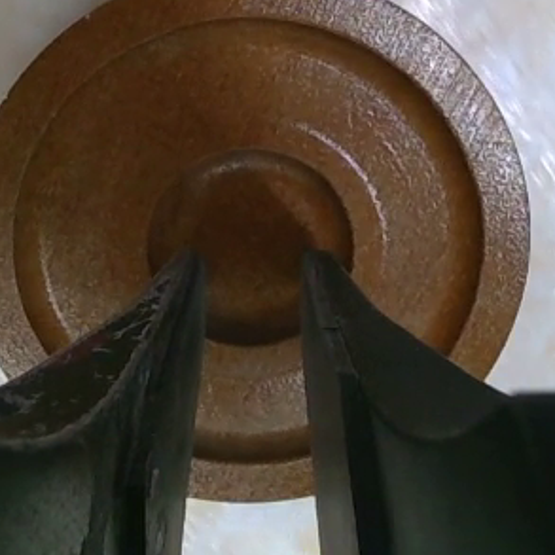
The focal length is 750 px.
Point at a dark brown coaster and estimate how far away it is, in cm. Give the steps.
Pixel: (249, 118)
Edge pixels: (23, 75), (485, 372)
Size in pixels = √((485 - 23)² + (372 - 75)²) = 549 px
Physical size ≈ 11.2 cm
Depth = focal length × physical size / size in pixels = 750 × 11.2 / 549 = 15.3 cm
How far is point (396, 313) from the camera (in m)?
0.156
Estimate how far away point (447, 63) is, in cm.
13.9
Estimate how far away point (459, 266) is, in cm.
15.1
